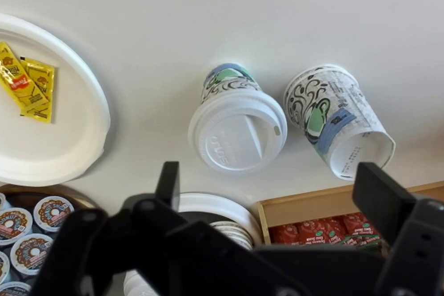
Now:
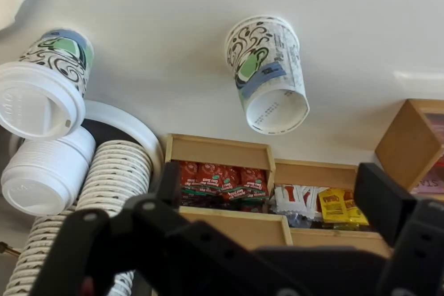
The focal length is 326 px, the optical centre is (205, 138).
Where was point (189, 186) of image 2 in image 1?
hidden
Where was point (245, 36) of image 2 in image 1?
[300, 93]
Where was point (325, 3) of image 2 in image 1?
[368, 36]
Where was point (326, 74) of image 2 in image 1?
[396, 96]
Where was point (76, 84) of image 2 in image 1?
hidden
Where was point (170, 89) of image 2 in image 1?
hidden
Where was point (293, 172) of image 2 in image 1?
hidden
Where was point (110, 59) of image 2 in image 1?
[185, 153]
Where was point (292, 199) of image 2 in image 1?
hidden
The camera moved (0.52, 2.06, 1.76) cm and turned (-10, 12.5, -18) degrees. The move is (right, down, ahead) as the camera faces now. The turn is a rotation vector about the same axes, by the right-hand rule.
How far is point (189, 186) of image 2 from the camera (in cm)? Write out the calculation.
Same point in image 1: hidden, so can't triangulate
Depth: about 46.9 cm
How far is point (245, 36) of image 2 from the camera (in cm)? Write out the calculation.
Same point in image 1: (300, 93)
Lens distortion: small
Corrected for the turn = (300, 93) rotated by (10, -12.5, 18) degrees = (247, 58)
Disparity in y = 58 - 36 = 22 px
Pixels from centre = 58 - 138 = -80 px
Depth = (focal length * move down - pixels from centre * move ahead) / disparity = (326 * 2.06 - (-80) * 1.76) / 22 = (671.56 - (-140.8)) / 22 = 812.36 / 22 = 36.9 cm
